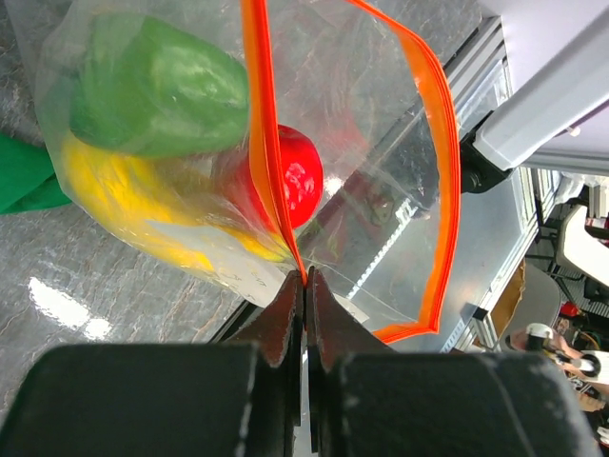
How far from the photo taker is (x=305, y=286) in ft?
0.428

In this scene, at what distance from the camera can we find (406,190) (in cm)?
55.8

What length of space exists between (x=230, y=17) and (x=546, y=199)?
0.927 meters

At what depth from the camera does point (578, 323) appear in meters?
3.659

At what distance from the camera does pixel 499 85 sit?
2.179ft

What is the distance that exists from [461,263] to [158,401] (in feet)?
2.537

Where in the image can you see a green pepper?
(157, 90)

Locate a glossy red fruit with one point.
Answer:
(296, 182)

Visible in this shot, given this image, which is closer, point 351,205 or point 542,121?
point 542,121

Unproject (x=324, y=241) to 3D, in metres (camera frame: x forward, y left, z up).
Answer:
(0.476, -0.019, -0.014)

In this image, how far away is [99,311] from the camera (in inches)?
12.58

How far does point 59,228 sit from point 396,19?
1.432 feet

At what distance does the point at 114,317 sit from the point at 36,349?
0.195ft

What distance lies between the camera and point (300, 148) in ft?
0.857

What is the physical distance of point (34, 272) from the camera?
0.925 ft

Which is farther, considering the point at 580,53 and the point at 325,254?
the point at 325,254

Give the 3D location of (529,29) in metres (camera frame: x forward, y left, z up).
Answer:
(0.602, -0.358, 0.328)

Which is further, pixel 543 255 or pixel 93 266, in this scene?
pixel 543 255

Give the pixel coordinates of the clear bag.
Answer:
(381, 114)

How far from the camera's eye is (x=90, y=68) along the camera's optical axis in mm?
249
